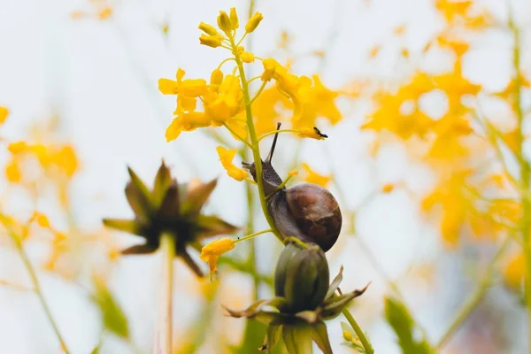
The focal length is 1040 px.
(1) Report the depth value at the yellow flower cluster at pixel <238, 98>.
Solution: 28.7 centimetres
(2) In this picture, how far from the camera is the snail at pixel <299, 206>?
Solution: 26.3 centimetres
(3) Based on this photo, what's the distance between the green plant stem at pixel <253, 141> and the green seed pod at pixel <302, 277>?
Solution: 4.0 centimetres
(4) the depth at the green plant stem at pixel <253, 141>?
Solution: 27.4 centimetres
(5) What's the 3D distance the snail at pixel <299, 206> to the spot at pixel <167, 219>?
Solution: 12.7 centimetres
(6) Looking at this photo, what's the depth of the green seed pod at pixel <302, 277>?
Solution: 25.6 centimetres
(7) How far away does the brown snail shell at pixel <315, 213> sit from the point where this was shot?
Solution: 26.1 centimetres
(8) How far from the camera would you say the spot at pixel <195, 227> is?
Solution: 39.1 centimetres
